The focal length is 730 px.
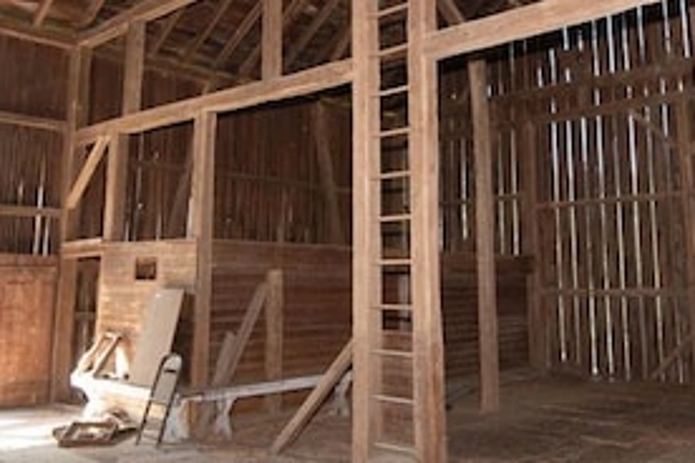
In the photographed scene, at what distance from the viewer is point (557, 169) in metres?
13.5

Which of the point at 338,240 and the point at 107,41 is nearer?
the point at 107,41

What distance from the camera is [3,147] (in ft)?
38.7

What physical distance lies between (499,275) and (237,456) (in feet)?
21.2

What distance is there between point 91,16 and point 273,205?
4916mm

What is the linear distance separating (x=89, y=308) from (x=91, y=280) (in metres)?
0.45

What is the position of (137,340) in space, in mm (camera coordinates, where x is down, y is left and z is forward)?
(1392, 2698, 9996)

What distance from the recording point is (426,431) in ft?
21.4

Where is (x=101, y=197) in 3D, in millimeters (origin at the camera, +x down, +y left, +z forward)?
(-620, 4053, 12664)

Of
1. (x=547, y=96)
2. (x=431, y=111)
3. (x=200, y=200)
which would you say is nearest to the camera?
(x=431, y=111)

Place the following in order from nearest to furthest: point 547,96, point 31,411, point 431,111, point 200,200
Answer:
point 431,111, point 200,200, point 31,411, point 547,96

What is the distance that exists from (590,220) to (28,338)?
31.3ft

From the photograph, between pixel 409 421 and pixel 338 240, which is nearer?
pixel 409 421

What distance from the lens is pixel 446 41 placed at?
6.75 metres

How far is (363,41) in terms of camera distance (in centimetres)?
751

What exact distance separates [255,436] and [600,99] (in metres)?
8.46

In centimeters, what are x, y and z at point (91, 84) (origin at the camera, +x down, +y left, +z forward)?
(-255, 428, 1267)

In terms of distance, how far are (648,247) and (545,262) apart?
2.03 meters

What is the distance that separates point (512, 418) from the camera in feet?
31.1

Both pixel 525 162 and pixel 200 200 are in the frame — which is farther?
pixel 525 162

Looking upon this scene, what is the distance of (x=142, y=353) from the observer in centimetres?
952

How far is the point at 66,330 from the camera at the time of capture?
12085 mm

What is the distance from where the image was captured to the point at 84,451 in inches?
333
